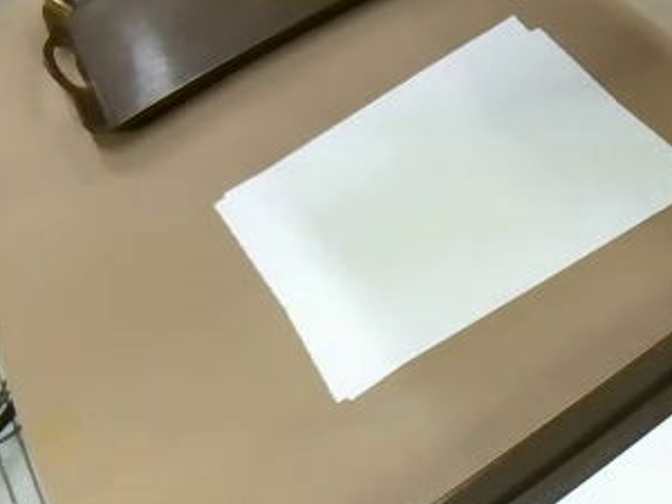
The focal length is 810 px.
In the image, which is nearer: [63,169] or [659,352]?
[659,352]

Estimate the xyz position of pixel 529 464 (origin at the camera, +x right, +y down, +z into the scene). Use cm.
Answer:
(11.1, 12.4, 45.1)

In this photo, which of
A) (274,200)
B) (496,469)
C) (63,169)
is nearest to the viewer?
(496,469)

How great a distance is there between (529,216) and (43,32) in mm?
594

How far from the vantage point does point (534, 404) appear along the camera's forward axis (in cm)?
47.6

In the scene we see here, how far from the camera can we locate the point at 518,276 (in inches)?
20.76

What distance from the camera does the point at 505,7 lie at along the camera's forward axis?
0.68m

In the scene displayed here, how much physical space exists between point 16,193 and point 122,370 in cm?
24.1

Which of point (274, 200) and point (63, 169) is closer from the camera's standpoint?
point (274, 200)

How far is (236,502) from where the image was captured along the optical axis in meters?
0.49

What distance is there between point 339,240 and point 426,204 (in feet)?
0.22

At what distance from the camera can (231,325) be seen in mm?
567

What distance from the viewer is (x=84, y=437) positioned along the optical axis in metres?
0.55

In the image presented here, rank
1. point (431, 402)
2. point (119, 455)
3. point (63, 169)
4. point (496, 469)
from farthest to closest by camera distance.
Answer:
point (63, 169) > point (119, 455) > point (431, 402) > point (496, 469)

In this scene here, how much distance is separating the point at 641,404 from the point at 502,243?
0.15 m

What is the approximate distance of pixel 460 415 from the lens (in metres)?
0.48

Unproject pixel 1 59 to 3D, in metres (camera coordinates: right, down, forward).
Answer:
(-0.381, -0.216, 0.844)

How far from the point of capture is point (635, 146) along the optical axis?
0.56m

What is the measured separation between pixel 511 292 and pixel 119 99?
1.380 feet

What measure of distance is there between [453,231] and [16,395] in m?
0.35

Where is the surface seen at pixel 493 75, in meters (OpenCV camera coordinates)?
(0.124, -0.144, 0.633)

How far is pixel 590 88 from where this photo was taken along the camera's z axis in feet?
1.97

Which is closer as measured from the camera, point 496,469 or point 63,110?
point 496,469
